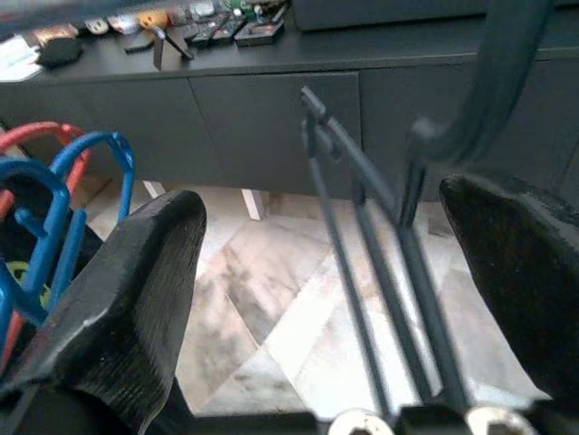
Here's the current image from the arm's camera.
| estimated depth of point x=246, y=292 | 103.5 centimeters. |
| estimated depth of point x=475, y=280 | 9.1 centimeters. |
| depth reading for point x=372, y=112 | 73.2 centimeters. |
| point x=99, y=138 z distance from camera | 26.2 centimeters. |
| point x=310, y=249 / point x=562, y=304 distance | 104.3 centimeters. |
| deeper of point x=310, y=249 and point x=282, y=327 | Point x=310, y=249. |
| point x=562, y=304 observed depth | 6.2 centimeters. |
